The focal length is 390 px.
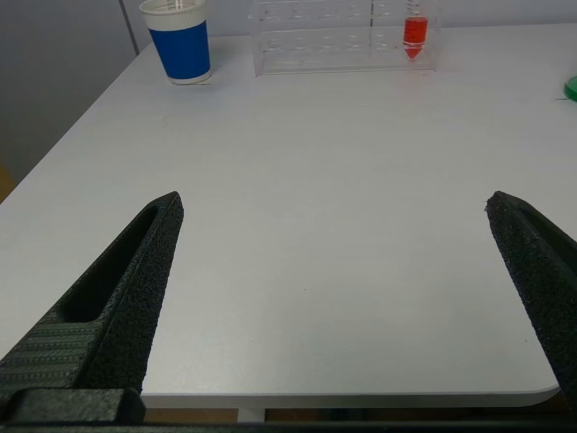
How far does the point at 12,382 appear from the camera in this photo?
0.064 m

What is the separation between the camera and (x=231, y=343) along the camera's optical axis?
0.768 feet

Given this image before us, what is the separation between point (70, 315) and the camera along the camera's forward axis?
0.257 ft

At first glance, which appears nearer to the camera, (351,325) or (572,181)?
(351,325)

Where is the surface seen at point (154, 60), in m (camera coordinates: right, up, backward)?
(-0.203, 0.236, -0.592)

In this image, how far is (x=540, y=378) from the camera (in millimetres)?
202

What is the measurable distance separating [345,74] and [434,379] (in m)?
0.402

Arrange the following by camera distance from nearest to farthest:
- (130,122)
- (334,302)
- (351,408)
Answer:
(351,408) < (334,302) < (130,122)

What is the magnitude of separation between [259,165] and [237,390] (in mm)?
209

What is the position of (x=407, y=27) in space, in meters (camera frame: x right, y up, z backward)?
(0.149, 0.236, -0.474)

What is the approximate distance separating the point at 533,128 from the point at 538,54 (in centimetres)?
21.3

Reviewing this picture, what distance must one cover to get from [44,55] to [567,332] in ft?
2.974

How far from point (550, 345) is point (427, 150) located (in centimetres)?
30.2

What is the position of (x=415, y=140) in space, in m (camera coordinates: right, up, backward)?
(0.126, 0.075, -0.378)

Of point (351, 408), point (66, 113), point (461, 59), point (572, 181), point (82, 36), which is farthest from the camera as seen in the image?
point (66, 113)

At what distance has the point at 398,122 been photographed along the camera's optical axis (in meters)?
0.405

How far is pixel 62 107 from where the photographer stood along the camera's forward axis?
0.826 meters

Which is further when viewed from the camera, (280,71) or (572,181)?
(280,71)

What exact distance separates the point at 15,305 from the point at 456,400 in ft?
0.939

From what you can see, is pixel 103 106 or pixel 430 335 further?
pixel 103 106

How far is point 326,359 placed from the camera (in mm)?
221

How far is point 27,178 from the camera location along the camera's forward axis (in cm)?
38.1

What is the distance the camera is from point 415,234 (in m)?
0.285
